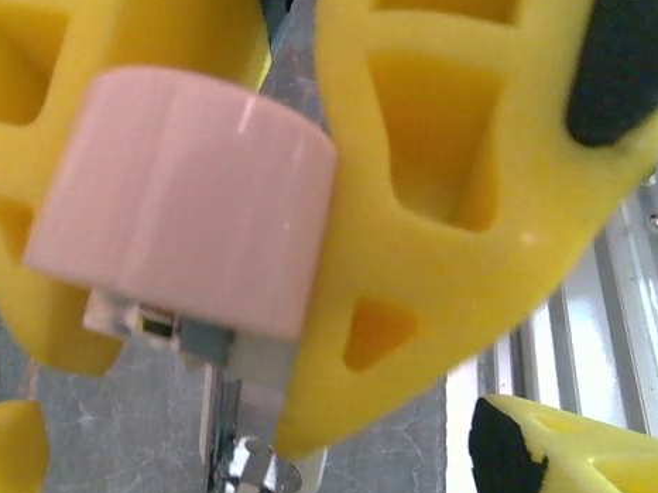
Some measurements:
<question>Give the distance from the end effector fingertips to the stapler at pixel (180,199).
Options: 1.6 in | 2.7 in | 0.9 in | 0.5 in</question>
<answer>2.7 in</answer>
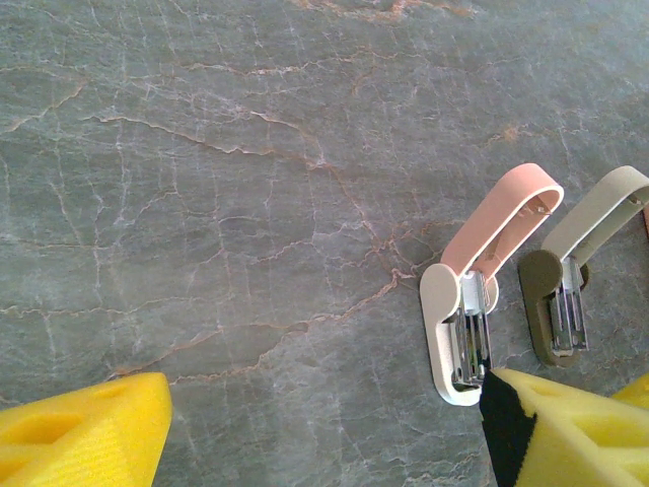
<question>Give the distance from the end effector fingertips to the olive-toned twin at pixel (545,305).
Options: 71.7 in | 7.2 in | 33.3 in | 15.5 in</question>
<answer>7.2 in</answer>
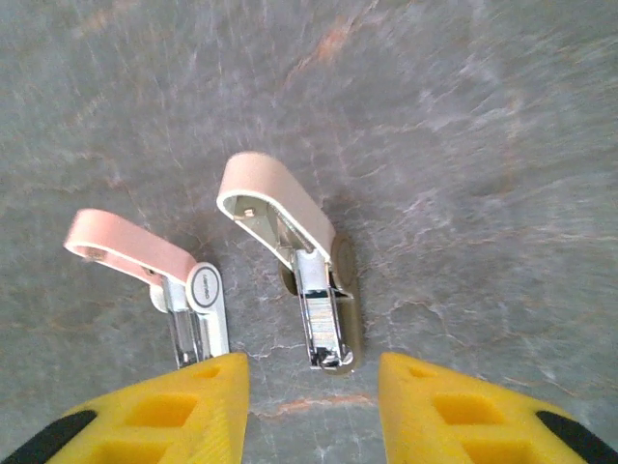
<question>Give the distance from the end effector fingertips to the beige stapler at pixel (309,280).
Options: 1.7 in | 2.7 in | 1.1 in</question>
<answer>2.7 in</answer>
